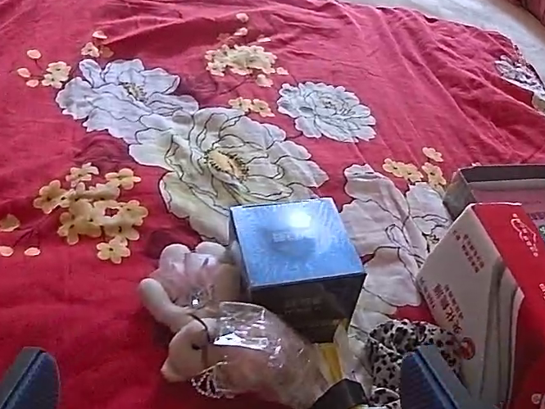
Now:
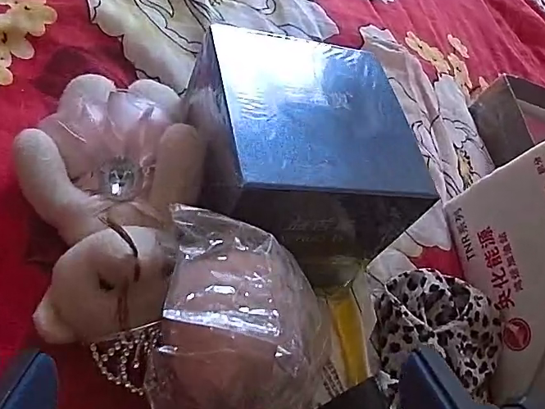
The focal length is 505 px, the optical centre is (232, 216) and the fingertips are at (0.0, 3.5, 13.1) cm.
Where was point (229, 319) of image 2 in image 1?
[245, 345]
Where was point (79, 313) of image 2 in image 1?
[184, 364]
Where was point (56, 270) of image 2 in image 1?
[170, 345]
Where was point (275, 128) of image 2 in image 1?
[267, 257]
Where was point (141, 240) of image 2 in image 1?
[209, 322]
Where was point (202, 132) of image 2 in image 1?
[235, 266]
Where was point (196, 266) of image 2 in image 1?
[230, 326]
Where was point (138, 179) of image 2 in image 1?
[206, 295]
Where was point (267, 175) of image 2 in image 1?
[264, 281]
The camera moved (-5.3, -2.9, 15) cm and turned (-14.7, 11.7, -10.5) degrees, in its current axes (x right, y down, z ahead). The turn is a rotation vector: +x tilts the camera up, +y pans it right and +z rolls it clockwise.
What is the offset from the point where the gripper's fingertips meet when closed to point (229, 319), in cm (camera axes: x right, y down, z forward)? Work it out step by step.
Same point in image 1: (245, 345)
Lens distortion: small
With the camera's turn undone = (245, 345) rotated by (14.7, -11.7, 10.5) degrees = (130, 205)
Shift in y = 205 - 319 = -114 px
Pixels from centre = 205 - 216 = -11 px
Depth = (focal length * move down - pixels from centre * move ahead) / shift = (505 * (-2.9) - (-11) * 15) / (-114) = (-1464.5 - (-165)) / (-114) = -1299.5 / (-114) = 11.4 cm
Right of the camera = (x - centre x) * depth / focal length = (229 - 232) * 11.4 / 505 = -0.1 cm
Down from the camera = (y - centre y) * depth / focal length = (319 - 216) * 11.4 / 505 = 2.3 cm
From the fingertips = (right, down, depth) - fingertips = (-0.1, 2.3, 11.4) - (0.0, 3.5, 13.1) = (-0.1, -1.2, -1.7) cm
Would the fingertips close on that exact spot? maybe
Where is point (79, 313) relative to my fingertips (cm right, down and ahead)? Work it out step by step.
Same point in image 1: (184, 364)
Lens distortion: small
With the camera's turn undone = (184, 364) rotated by (14.7, -11.7, 10.5) degrees = (65, 213)
Shift in y = 213 - 313 = -100 px
Pixels from centre = 213 - 216 = -3 px
Depth = (focal length * move down - pixels from centre * move ahead) / shift = (505 * (-2.9) - (-3) * 15) / (-100) = (-1464.5 - (-45)) / (-100) = -1419.5 / (-100) = 14.2 cm
Right of the camera ≈ -4.5 cm
Down from the camera ≈ 2.8 cm
From the fingertips = (right, down, depth) - fingertips = (-4.5, 2.8, 14.2) - (0.0, 3.5, 13.1) = (-4.5, -0.7, 1.1) cm
Would the fingertips close on that exact spot? maybe
